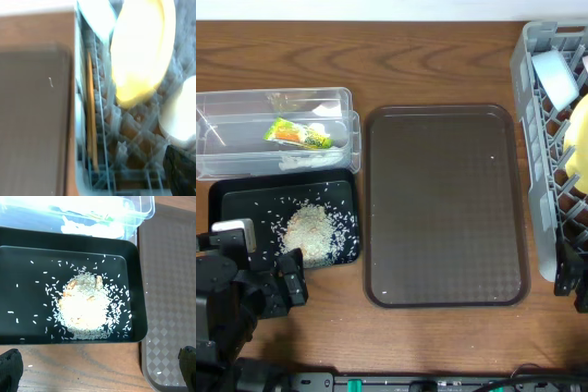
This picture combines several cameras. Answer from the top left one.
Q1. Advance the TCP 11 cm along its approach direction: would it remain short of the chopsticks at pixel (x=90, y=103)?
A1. Yes

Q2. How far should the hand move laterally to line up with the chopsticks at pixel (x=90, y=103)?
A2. Right 32 mm

